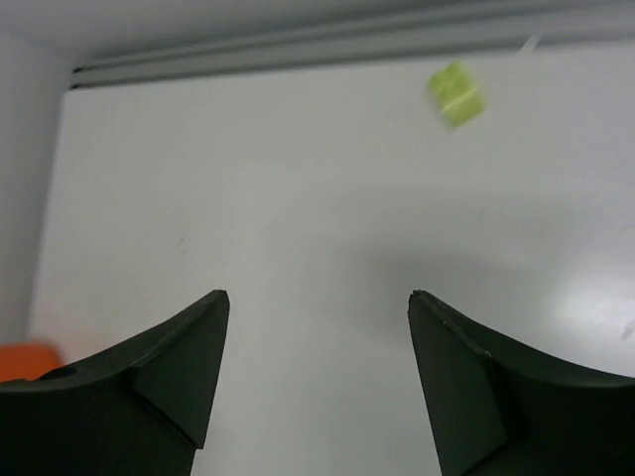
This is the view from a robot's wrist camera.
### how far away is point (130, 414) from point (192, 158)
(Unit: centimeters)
Estimated: 47.5 cm.

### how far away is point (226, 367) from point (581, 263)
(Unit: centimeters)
Estimated: 37.3 cm.

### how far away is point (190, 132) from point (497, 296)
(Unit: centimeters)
Estimated: 41.9 cm.

